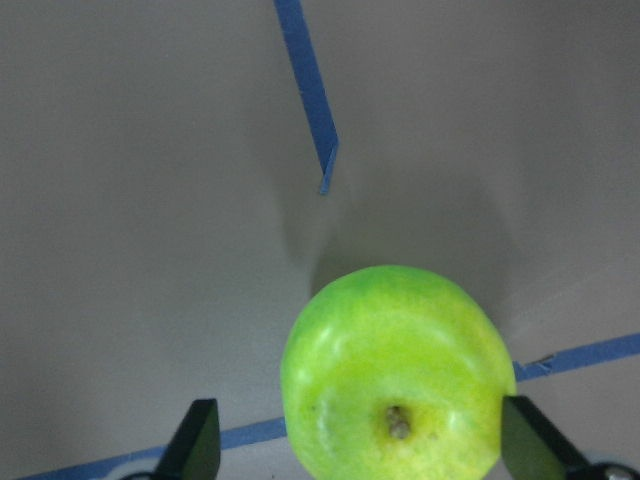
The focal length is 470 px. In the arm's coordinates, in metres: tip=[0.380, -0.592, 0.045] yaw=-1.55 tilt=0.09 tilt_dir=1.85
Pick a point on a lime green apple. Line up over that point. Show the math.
Lime green apple: at (396, 370)
Spot straight below the gripper: (356, 407)
Gap right in the picture ≈ 0.012 m
Gap up in the picture ≈ 0.019 m
Picture right, in the arm's axes = (cos(yaw), sin(yaw)) = (cos(-1.55), sin(-1.55)) = (0.021, -1.000)
Picture up, in the arm's axes = (-sin(yaw), cos(yaw)) = (1.000, 0.021)
Move = gap right × picture right + gap up × picture up = 0.012 × (0.021, -1.000) + 0.019 × (1.000, 0.021) = (0.019, -0.012) m
Goal = tip + move = (0.380, -0.592) + (0.019, -0.012) = (0.399, -0.604) m
Distance to move = √(0.019² + (-0.012)²) = 0.022 m
Lined up before moving (within 0.02 m)? 0.022 ≥ 0.02, so no
